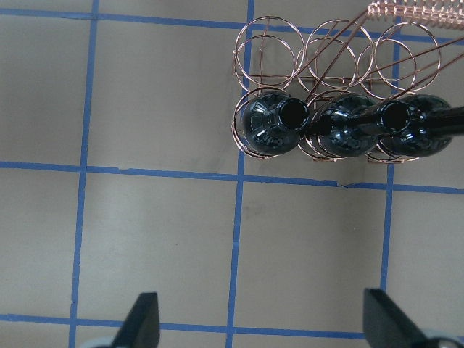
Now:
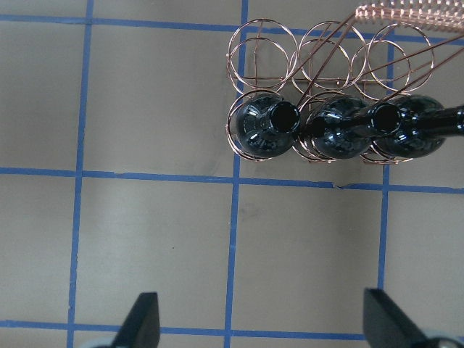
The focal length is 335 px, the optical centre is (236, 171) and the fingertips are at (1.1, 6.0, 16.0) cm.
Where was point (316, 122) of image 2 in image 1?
[323, 120]
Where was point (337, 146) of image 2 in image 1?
[344, 144]
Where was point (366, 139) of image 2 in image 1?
[373, 137]
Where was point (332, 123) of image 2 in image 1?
[339, 121]
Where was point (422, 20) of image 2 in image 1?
[434, 18]
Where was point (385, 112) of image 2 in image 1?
[394, 110]
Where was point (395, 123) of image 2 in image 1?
[404, 121]
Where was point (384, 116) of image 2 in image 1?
[394, 114]
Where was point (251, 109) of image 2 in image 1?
[258, 106]
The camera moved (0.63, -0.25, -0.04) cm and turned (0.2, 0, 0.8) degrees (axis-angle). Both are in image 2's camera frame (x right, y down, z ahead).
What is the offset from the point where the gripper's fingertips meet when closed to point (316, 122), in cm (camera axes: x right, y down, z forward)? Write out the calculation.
In image 1: (323, 120)
Lens distortion: small
Without the rotation = (323, 120) rotated by (-0.2, 0, -0.8) degrees = (322, 120)
Shift in x = 322 − 316 = 6 px, too small to triangulate
Estimated depth ≈ 37.3 cm
Right of the camera = (x − centre x) × depth / focal length = (316 − 236) × 37.3 / 335 = 8.9 cm
Down from the camera = (y − centre y) × depth / focal length = (122 − 171) × 37.3 / 335 = -5.5 cm
From the fingertips = (right, down, depth) − fingertips = (8.9, -5.5, 37.3) − (1.1, 6.0, 16.0) = (7.8, -11.5, 21.3) cm
If I closed now, would that point be between the fingertips? no
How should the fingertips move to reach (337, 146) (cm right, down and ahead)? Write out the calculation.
In image 1: (344, 144)
Lens distortion: small
Without the rotation = (344, 144) rotated by (-0.2, 0, -0.8) degrees = (344, 144)
Shift in x = 344 − 337 = 7 px, too small to triangulate
Estimated depth ≈ 35.7 cm
Right of the camera = (x − centre x) × depth / focal length = (337 − 236) × 35.7 / 335 = 10.8 cm
Down from the camera = (y − centre y) × depth / focal length = (146 − 171) × 35.7 / 335 = -2.7 cm
From the fingertips = (right, down, depth) − fingertips = (10.8, -2.7, 35.7) − (1.1, 6.0, 16.0) = (9.7, -8.7, 19.7) cm
If I closed now, would that point be between the fingertips? no
